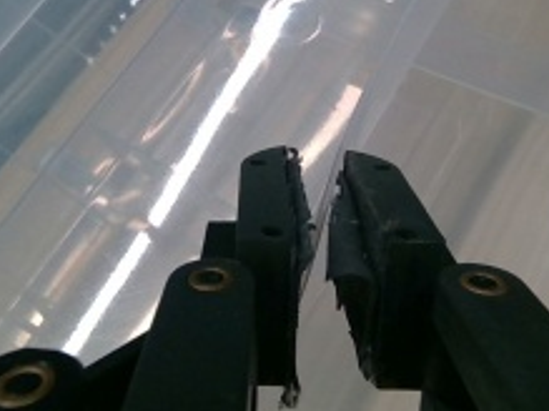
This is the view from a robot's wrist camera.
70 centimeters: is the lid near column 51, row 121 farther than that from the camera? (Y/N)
N
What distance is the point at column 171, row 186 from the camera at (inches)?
12.2 inches
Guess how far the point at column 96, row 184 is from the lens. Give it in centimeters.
31.4 centimeters
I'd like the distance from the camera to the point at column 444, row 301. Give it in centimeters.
7.3 centimeters
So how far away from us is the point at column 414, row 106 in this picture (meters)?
0.326 meters
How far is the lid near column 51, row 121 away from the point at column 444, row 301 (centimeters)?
31.2 centimeters
